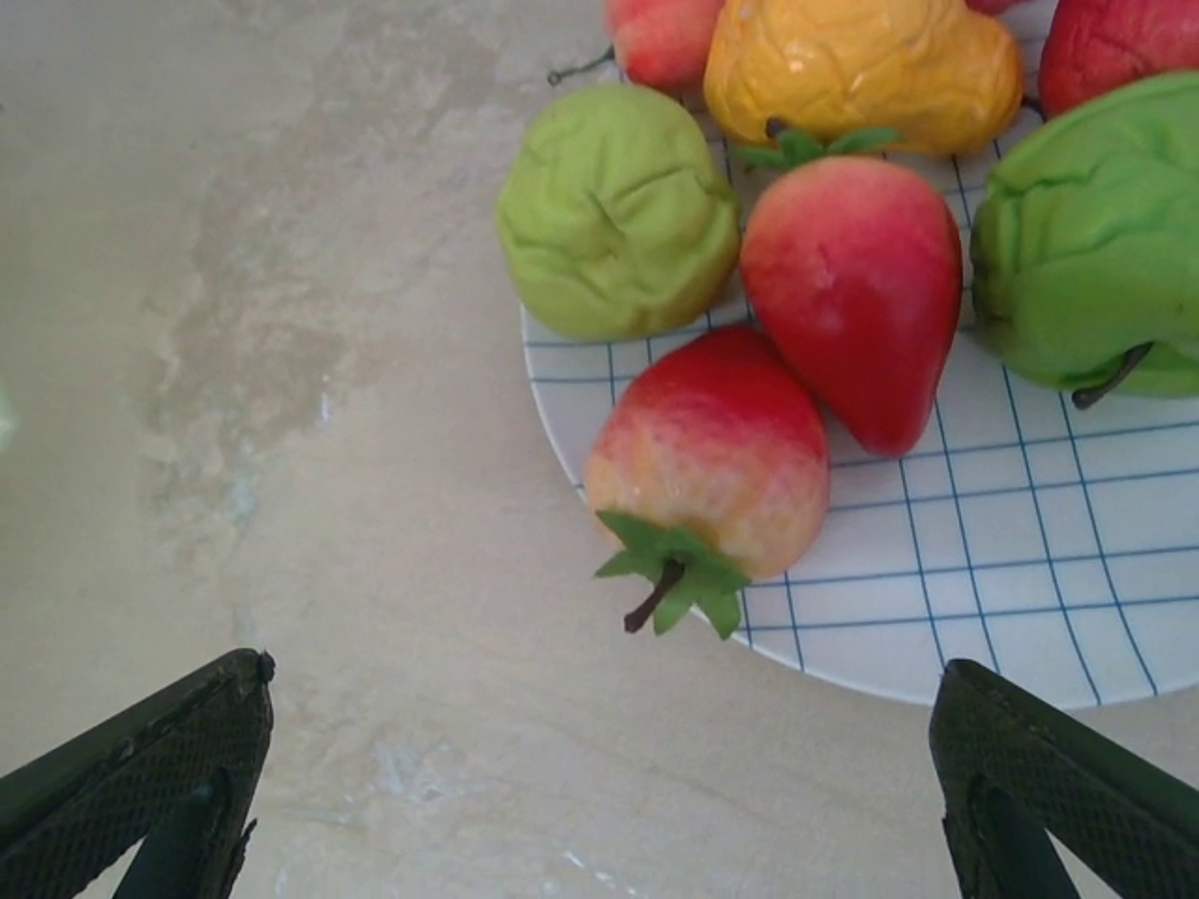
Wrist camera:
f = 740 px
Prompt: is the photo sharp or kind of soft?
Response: it's a bit soft and grainy, but everything is still easy to make out.

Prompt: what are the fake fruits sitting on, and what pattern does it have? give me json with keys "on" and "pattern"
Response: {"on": "white plate", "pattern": "blue grid lines"}

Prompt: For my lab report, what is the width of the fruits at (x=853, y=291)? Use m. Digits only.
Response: 0.054

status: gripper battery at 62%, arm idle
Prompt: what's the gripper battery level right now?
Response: 62%

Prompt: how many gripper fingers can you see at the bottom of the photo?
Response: two

